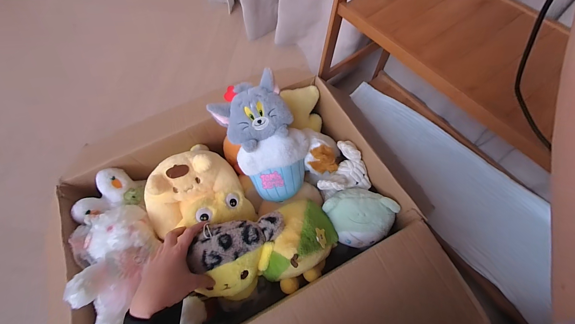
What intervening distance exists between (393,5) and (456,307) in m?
0.568

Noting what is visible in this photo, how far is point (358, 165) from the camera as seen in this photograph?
557 millimetres

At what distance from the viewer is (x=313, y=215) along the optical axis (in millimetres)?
515

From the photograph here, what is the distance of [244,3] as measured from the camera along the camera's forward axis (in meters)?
0.944

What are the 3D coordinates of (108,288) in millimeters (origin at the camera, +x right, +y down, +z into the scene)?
(-299, 211, 420)

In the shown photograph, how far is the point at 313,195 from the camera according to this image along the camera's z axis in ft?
2.089

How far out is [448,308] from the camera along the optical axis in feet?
1.373

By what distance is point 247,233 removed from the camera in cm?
43.8

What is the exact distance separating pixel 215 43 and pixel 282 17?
362 millimetres

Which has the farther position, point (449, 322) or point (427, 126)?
point (427, 126)

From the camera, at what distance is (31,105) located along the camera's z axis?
121.1cm

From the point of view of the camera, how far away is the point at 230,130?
0.517m

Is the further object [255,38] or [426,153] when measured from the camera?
[255,38]

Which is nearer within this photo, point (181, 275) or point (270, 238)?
point (181, 275)

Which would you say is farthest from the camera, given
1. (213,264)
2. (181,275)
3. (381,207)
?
(381,207)

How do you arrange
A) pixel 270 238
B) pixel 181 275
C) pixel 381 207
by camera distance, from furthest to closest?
1. pixel 381 207
2. pixel 270 238
3. pixel 181 275

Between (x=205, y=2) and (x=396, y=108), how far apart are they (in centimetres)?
98.8

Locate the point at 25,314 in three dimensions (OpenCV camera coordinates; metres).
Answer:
(-0.714, 0.414, 0.685)

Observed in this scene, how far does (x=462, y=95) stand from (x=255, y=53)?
0.871 meters

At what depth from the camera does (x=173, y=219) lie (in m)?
0.536

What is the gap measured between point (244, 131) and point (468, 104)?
15.33 inches

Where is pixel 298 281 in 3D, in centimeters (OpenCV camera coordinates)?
(2.4, 24.9, 52.4)

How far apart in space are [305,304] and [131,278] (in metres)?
0.308
